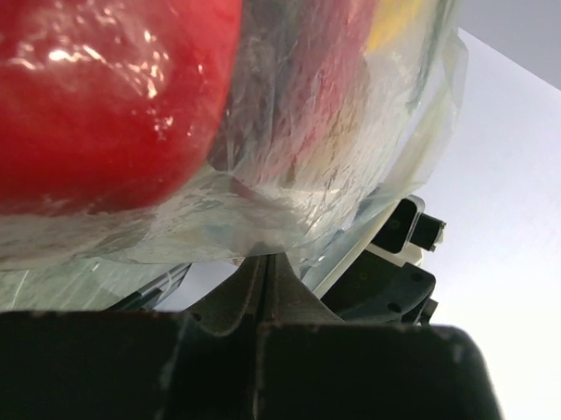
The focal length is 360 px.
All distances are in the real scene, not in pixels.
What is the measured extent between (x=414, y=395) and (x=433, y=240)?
0.246 metres

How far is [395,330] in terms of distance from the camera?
33mm

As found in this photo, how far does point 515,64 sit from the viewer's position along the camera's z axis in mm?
750

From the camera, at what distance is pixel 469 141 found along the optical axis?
2.494 ft

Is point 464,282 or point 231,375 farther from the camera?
point 464,282

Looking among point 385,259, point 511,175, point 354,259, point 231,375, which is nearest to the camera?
point 231,375

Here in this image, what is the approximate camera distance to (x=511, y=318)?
2.573 ft

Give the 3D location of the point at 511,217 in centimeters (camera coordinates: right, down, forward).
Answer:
(49.7, 1.6, 76.8)

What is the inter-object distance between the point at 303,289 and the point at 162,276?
0.536 metres

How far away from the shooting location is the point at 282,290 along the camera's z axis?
3.70 inches

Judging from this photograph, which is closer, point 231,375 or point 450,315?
point 231,375

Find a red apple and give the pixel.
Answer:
[101, 86]

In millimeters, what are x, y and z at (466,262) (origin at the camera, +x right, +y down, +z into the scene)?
(404, 115, 778)

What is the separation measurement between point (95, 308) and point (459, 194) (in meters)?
0.710

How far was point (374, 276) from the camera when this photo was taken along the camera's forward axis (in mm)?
230

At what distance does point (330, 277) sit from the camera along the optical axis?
0.683ft

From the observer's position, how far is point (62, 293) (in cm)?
26.7

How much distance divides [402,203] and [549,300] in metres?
0.754
